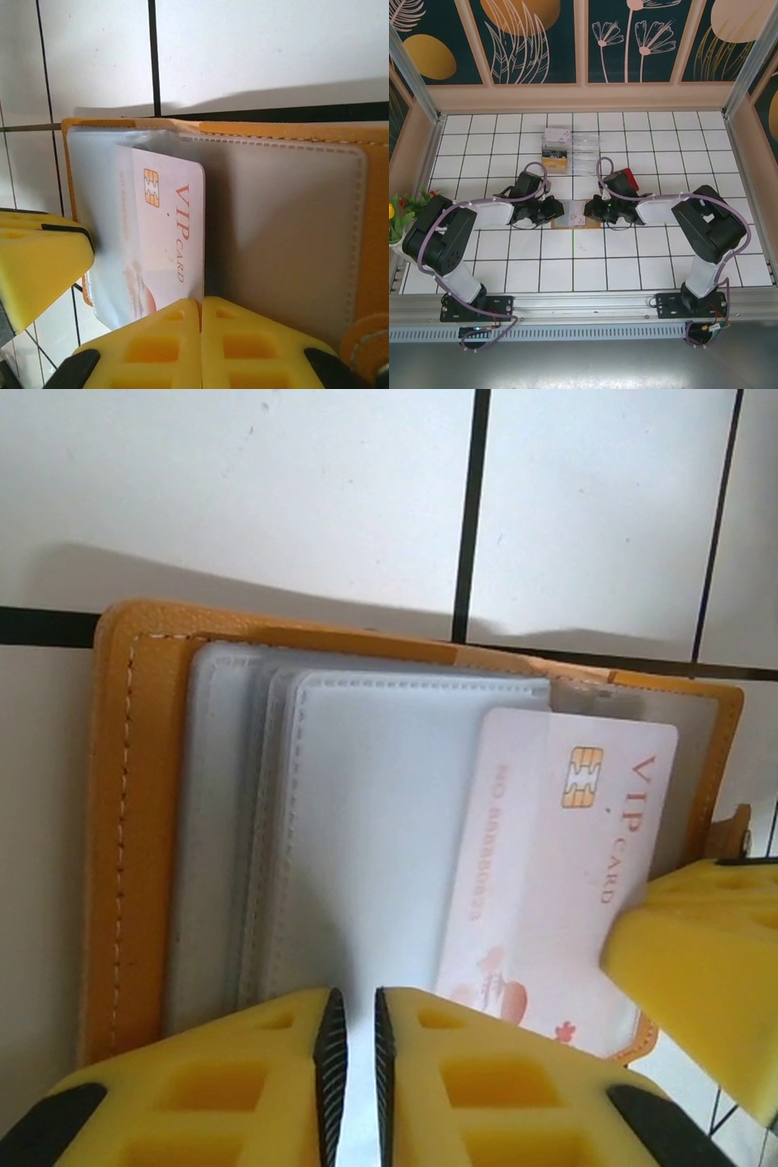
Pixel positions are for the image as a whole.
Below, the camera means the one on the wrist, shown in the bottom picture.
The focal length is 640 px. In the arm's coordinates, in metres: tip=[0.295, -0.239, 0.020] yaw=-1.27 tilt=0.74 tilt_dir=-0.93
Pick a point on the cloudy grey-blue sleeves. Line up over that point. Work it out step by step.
Cloudy grey-blue sleeves: at (381, 828)
Going straight down, the gripper lands at: (345, 1009)
Error right in the picture ≈ 0.005 m
Error up in the picture ≈ 0.028 m
Picture right, in the arm's axes = (cos(yaw), sin(yaw)) = (cos(-1.27), sin(-1.27)) = (0.296, -0.955)
Picture up, in the arm's axes = (-sin(yaw), cos(yaw)) = (0.955, 0.296)
Move = error right × picture right + error up × picture up = 0.005 × (0.296, -0.955) + 0.028 × (0.955, 0.296) = (0.028, 0.004) m
Target = tip + move = (0.295, -0.239) + (0.028, 0.004) = (0.323, -0.235) m
Distance to move = √(0.028² + 0.004²) = 0.028 m
Lined up to begin with (within 0.02 m)? 0.028 ≥ 0.02, so no
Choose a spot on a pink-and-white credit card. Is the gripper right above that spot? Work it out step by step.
Pink-and-white credit card: at (559, 860)
Going straight down, the gripper lands at: (345, 1009)
Error right in the picture ≈ 0.048 m
Error up in the picture ≈ 0.013 m
Picture right, in the arm's axes = (cos(yaw), sin(yaw)) = (cos(-1.27), sin(-1.27)) = (0.296, -0.955)
Picture up, in the arm's axes = (-sin(yaw), cos(yaw)) = (0.955, 0.296)
Move = error right × picture right + error up × picture up = 0.048 × (0.296, -0.955) + 0.013 × (0.955, 0.296) = (0.027, -0.042) m
Target = tip + move = (0.295, -0.239) + (0.027, -0.042) = (0.322, -0.281) m
Distance to move = √(0.027² + (-0.042)²) = 0.050 m
Lined up (within 0.02 m)? 0.050 ≥ 0.02, so no
